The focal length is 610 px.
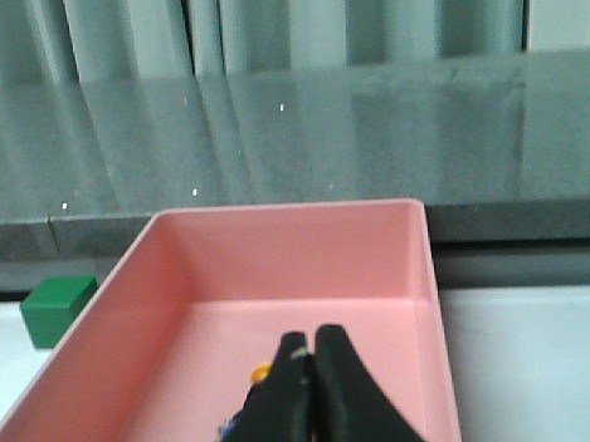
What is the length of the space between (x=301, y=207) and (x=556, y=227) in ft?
0.71

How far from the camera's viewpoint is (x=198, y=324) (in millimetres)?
565

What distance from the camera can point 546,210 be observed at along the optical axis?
0.51 meters

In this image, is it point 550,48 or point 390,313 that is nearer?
point 390,313

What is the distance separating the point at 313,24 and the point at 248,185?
0.45 m

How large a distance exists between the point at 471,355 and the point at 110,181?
0.41 metres

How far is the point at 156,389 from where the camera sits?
0.49 metres

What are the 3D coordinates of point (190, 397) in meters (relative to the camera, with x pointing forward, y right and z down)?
(0.477, -0.079, 0.134)

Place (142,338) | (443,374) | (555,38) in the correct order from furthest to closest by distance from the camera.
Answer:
(555,38) → (142,338) → (443,374)

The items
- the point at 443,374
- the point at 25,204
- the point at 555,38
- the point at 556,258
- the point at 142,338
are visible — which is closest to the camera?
the point at 443,374

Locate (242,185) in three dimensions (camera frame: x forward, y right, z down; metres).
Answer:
(0.613, -0.052, -0.036)

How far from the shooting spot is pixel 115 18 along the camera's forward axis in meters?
1.00

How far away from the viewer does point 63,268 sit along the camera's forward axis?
2.067ft

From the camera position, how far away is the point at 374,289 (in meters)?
0.56

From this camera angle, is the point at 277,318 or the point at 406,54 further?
the point at 406,54

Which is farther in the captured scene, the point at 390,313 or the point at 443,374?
the point at 390,313

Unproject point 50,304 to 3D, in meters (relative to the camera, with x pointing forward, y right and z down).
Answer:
(0.548, -0.212, 0.072)

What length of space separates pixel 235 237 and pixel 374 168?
160mm

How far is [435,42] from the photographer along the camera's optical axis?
3.114 feet

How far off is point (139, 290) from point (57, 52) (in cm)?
68.1

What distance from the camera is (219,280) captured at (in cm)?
57.7

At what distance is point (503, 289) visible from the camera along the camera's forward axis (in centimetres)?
56.4

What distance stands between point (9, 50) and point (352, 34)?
0.57m
